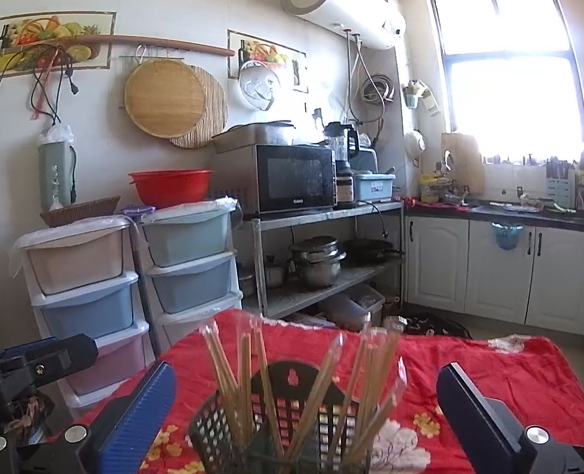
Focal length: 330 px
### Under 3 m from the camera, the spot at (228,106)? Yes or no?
yes

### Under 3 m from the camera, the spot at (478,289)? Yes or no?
yes

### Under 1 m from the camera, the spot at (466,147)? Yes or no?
no

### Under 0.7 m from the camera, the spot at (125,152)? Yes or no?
no

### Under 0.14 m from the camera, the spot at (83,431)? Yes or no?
yes

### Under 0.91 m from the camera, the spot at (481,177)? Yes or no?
no

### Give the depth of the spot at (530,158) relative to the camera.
1.79 m

